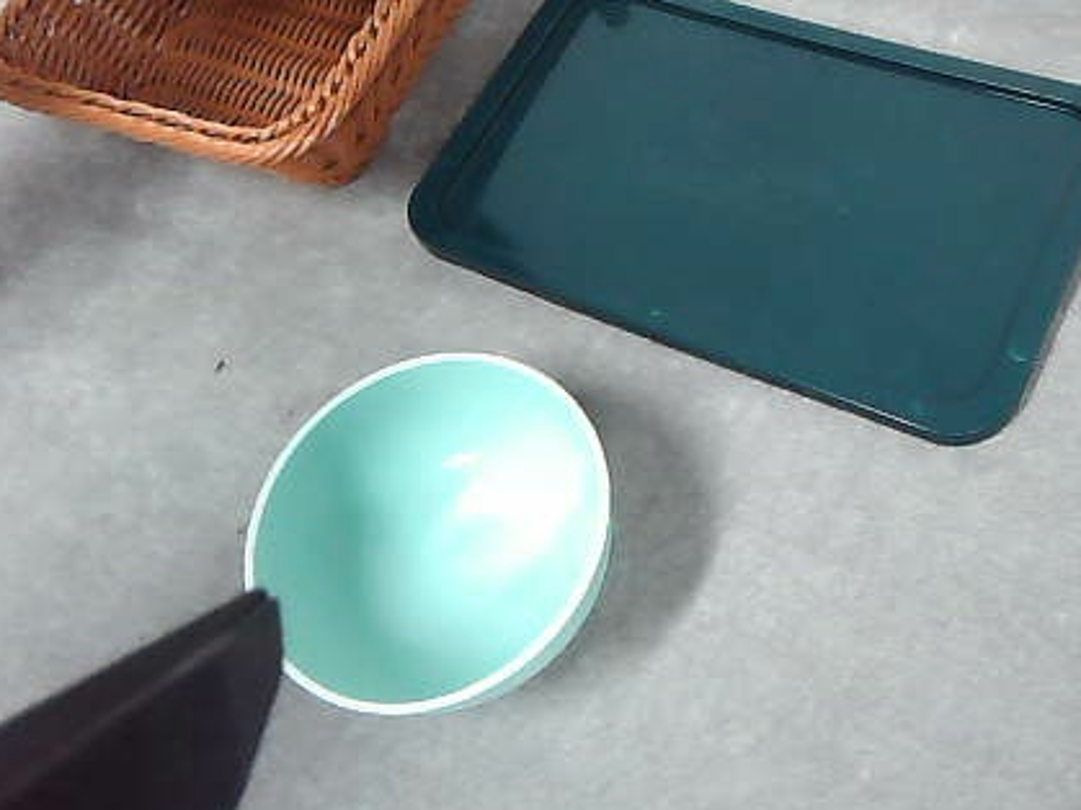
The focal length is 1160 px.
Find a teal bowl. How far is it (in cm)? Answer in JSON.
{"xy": [426, 535], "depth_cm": 42.3}
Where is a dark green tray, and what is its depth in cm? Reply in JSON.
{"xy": [847, 217], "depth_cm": 46.1}
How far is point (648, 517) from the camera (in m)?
0.42
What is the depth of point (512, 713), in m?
0.39
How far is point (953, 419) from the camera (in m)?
0.41
